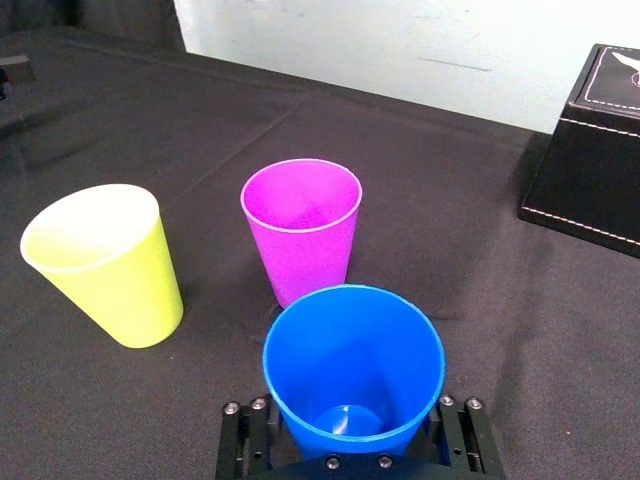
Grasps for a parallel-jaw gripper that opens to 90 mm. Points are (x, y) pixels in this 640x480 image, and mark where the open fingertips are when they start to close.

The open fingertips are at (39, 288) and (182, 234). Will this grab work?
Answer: Yes

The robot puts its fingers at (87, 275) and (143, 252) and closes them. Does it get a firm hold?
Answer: No

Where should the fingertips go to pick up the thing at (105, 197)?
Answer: [[30, 304], [188, 228]]

